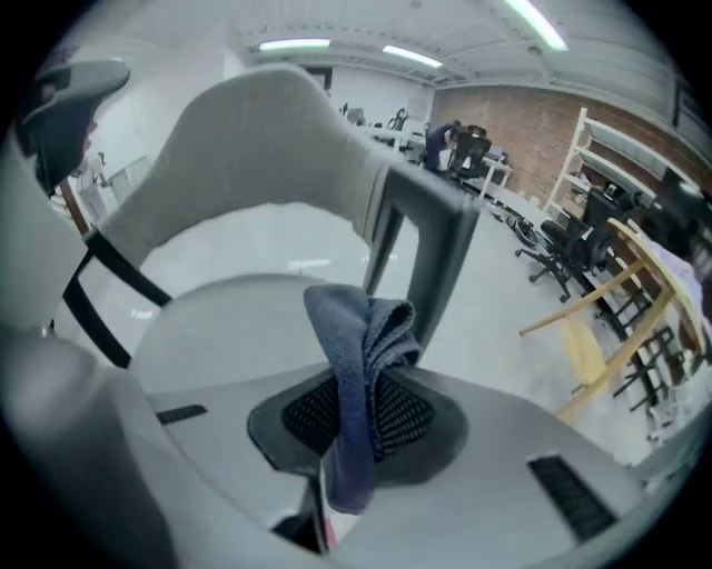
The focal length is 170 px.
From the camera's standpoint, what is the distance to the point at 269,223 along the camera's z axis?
1406 mm

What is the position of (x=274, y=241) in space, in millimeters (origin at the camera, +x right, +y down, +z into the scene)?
(-669, -296, 1212)

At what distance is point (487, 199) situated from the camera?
290.2cm

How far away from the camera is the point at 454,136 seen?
87.71 inches

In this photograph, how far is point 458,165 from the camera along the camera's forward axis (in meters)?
2.186

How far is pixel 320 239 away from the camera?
1.260 m

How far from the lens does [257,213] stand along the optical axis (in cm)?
155.2

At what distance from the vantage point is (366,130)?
1.665m

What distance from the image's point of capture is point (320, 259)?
1094 mm

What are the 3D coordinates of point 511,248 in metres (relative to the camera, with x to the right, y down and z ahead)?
(1.662, -0.340, 1.448)

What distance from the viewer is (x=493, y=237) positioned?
156.4 centimetres
